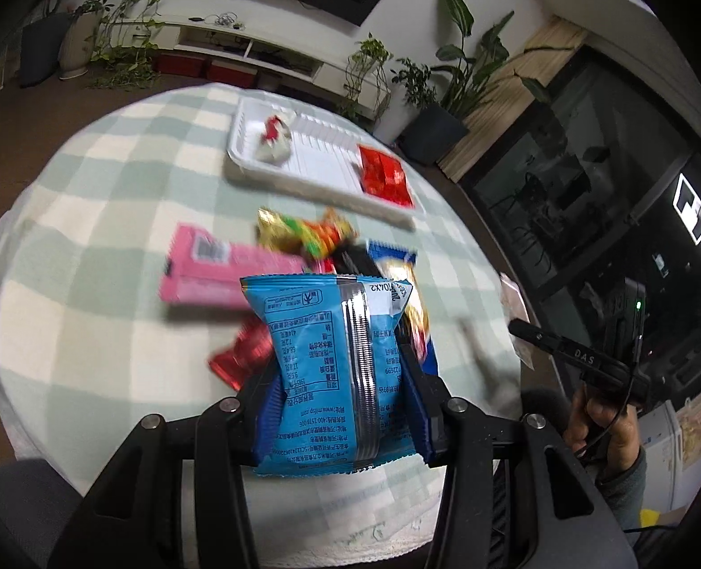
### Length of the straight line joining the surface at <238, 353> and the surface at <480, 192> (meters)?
3.00

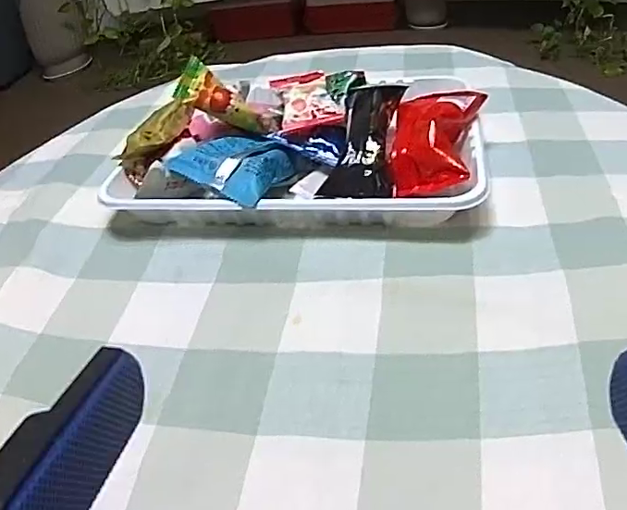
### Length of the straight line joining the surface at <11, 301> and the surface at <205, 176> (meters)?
0.17

